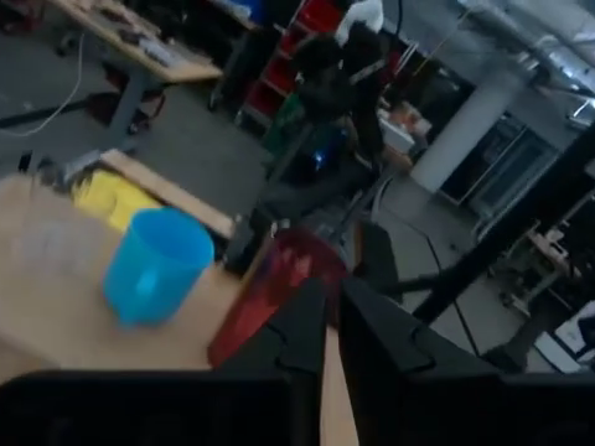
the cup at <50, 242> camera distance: 0.42 m
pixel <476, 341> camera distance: 3.44 m
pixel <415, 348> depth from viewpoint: 0.07 m
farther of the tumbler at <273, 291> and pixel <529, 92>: pixel <529, 92>
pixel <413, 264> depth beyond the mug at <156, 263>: 3.54 m
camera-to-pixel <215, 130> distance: 3.61 m
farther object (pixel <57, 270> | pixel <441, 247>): pixel <441, 247>
